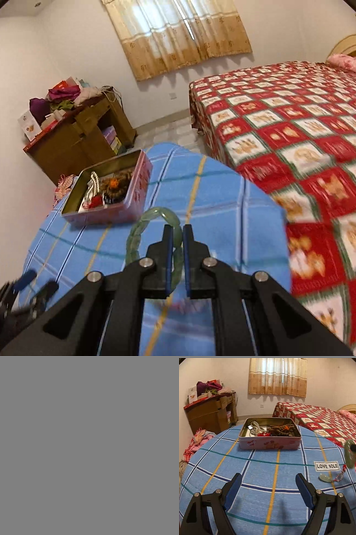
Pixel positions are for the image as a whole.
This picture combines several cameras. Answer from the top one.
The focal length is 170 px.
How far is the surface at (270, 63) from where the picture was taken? 64.3 inches
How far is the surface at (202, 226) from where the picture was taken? 8.3 inches
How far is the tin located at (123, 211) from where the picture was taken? 10.1 inches
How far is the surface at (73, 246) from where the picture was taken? 10.9 inches
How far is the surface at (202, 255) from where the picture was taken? 3.2 inches
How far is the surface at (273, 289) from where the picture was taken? 2.0 inches
